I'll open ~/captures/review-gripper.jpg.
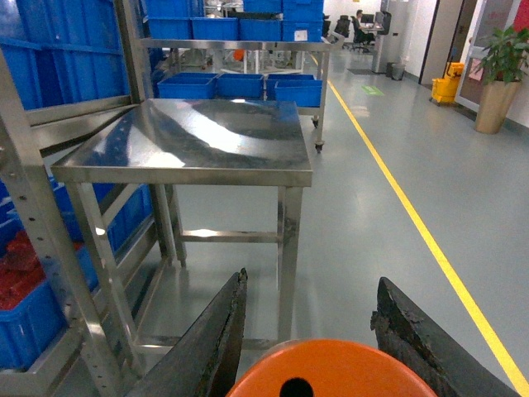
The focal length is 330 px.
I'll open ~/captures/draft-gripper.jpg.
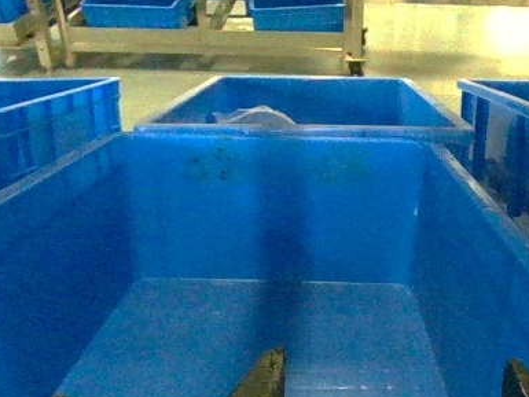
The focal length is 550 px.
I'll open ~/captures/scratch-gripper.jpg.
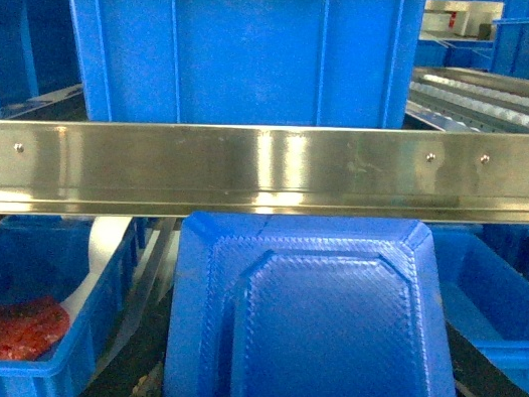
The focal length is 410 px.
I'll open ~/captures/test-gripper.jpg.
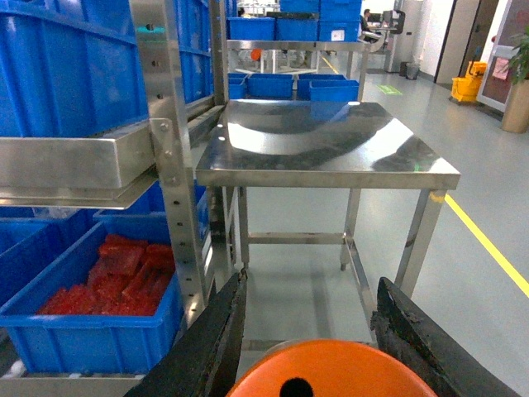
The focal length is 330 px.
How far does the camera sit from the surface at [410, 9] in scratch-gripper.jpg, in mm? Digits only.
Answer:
358
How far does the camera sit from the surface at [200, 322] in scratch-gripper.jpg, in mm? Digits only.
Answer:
63
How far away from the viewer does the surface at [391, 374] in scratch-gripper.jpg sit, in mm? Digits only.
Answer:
63
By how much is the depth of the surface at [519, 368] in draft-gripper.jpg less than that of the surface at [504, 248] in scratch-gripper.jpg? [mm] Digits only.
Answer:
1097
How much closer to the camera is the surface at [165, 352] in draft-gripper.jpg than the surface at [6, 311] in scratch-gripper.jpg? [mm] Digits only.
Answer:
449
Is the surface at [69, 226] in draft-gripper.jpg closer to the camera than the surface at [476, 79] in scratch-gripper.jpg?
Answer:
Yes
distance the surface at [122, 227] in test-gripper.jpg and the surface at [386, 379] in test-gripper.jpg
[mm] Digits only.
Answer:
1150
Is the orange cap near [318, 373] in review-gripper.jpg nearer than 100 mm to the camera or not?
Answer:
Yes
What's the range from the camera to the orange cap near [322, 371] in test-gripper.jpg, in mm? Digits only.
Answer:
64
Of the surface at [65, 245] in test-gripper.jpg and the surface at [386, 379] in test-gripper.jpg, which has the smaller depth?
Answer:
surface at [386, 379] in test-gripper.jpg
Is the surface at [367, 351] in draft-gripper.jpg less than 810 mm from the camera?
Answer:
Yes
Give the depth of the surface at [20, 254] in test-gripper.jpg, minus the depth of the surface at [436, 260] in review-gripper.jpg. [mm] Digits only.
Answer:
-717
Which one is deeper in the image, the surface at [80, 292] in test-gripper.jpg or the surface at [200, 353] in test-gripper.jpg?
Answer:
surface at [80, 292] in test-gripper.jpg
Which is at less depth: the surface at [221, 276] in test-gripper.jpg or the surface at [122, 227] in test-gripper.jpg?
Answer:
surface at [221, 276] in test-gripper.jpg
